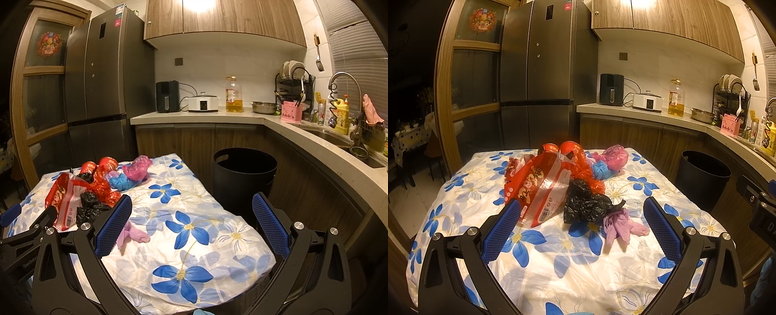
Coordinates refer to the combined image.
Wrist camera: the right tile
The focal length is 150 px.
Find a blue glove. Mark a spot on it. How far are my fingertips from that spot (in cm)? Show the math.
Where the fingertips would meet: at (580, 197), depth ≈ 13.1 cm
Blue glove: at (602, 169), depth ≈ 40.6 cm
Ahead = object depth - fingertip depth = 40.6 - 13.1 = 27.5 cm
Right of the fingertips ≈ 6.0 cm
Down from the fingertips ≈ -0.4 cm
Distance = sqrt(ahead^2 + right^2 + down^2) = sqrt(27.5^2 + 6.0^2 + (-0.4)^2) = 28.1 cm
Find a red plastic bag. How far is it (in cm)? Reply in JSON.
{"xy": [582, 165], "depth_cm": 36.5}
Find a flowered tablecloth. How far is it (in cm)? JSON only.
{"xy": [558, 262], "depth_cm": 19.3}
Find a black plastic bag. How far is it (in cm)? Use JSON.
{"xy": [584, 203], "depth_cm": 25.7}
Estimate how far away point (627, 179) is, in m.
0.424
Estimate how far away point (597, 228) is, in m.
0.270
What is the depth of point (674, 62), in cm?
106.5
